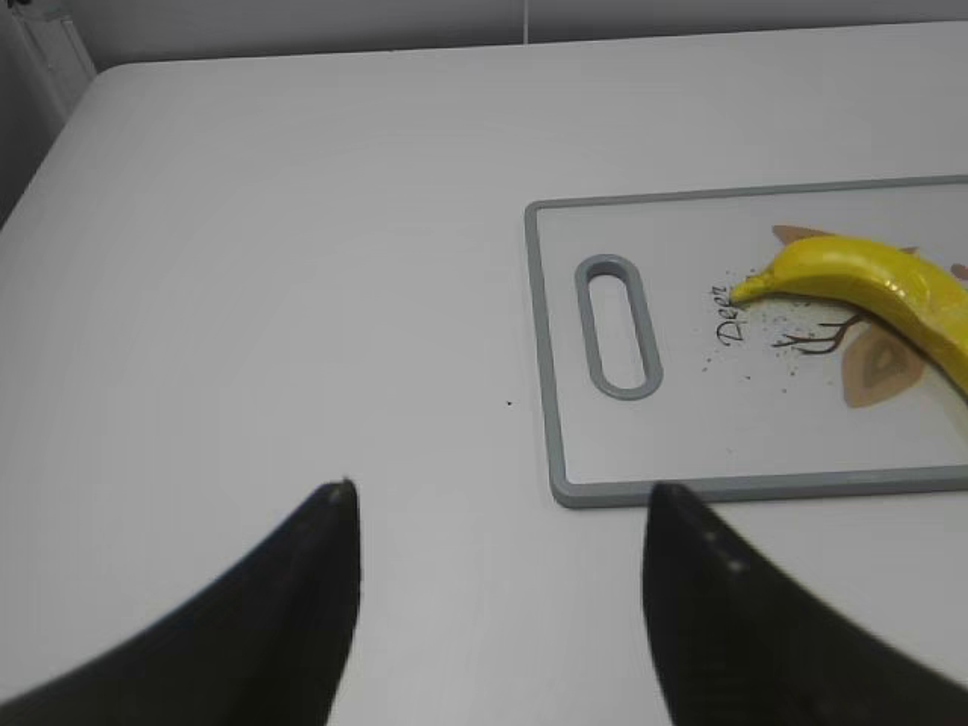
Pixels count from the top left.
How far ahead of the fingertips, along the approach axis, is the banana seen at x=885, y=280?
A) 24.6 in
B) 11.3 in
B) 11.3 in
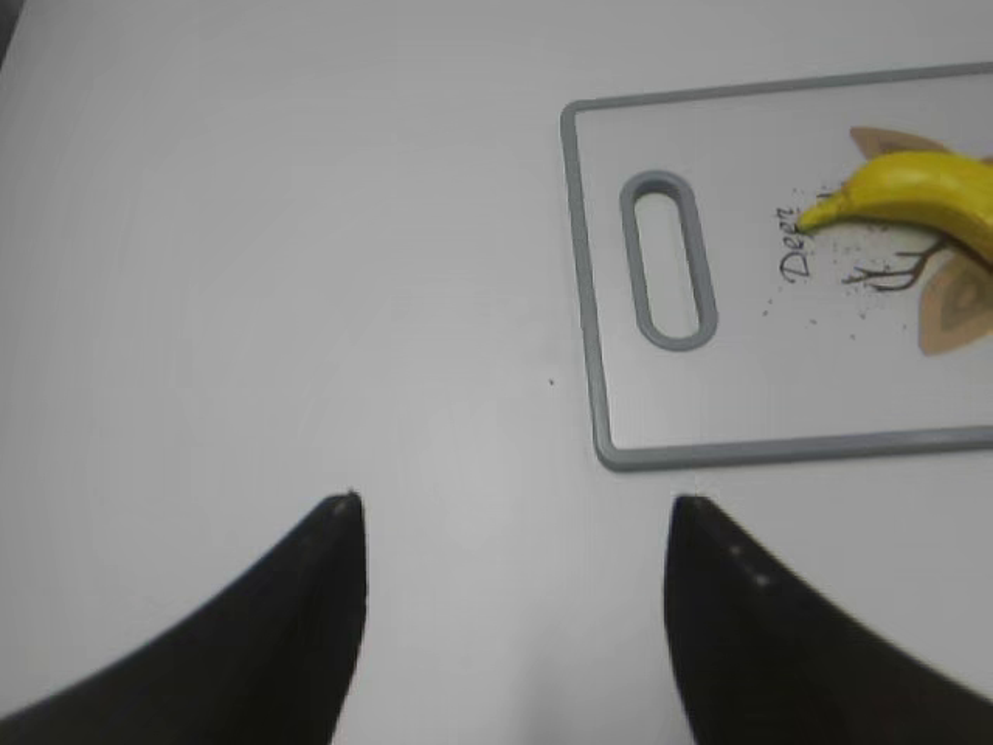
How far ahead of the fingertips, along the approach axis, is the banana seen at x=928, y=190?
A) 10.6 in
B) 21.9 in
A) 10.6 in
